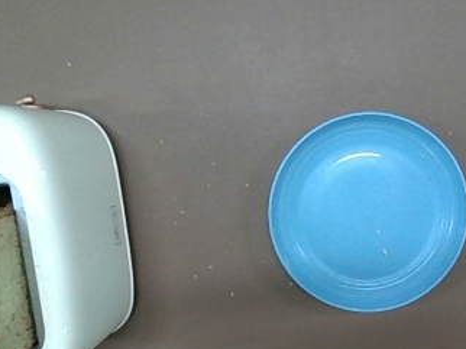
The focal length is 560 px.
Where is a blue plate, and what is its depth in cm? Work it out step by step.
Position in the image: (371, 196)
Edge pixels: (369, 113), (369, 310)
Span in the image = 310 − 113 = 197 px
Real span ≈ 19.7 cm
Distance from the camera = focal length × real span / span in the image = 560 × 19.7 / 197 = 56.0 cm
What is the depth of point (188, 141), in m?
0.571
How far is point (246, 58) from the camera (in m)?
0.560
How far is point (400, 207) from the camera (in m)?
0.568
